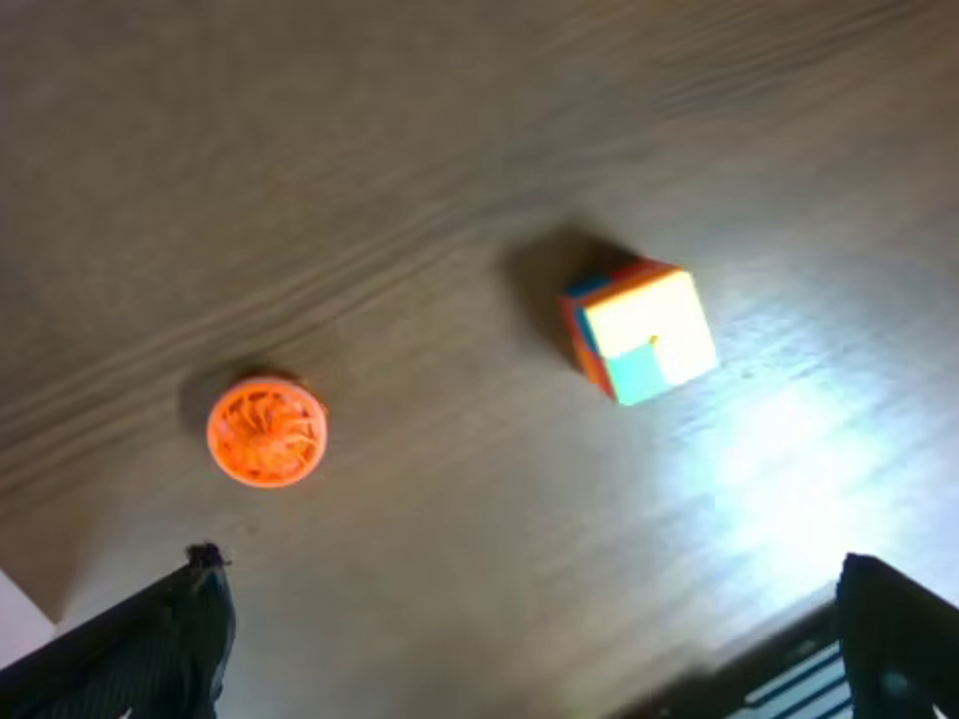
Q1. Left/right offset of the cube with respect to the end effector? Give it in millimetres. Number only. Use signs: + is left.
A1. -50

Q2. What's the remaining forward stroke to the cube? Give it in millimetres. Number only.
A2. 200

